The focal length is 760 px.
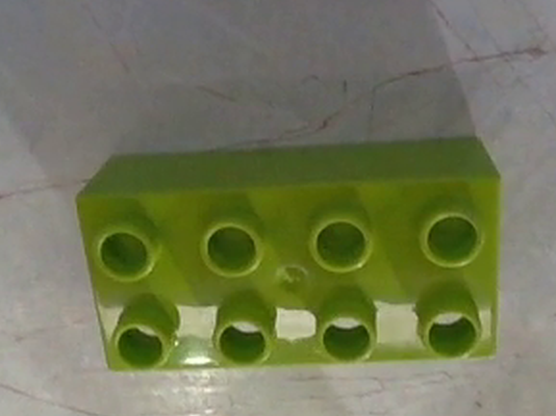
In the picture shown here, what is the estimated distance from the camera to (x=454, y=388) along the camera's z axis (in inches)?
5.70

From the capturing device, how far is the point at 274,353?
119mm

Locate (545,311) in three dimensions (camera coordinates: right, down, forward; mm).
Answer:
(49, 19, 137)

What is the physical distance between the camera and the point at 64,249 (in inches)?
5.49

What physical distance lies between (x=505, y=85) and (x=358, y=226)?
36 mm

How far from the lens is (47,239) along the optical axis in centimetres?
13.9

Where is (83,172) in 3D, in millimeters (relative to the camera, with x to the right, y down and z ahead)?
(-34, -6, 133)

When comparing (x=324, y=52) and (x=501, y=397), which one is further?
(x=501, y=397)

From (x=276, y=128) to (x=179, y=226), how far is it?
0.083ft

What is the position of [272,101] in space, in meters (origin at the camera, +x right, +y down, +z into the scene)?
(-0.001, -0.018, 0.126)

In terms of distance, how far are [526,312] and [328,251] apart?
47 millimetres

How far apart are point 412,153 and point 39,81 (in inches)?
2.48

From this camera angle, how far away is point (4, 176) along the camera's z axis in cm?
13.5

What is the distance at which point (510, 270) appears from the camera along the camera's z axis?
13.4 cm

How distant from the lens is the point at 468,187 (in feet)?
0.360

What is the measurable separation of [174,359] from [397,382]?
0.152 feet

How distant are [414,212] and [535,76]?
3.3cm

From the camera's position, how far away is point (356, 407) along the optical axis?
0.148 metres

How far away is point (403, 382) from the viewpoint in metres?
0.145
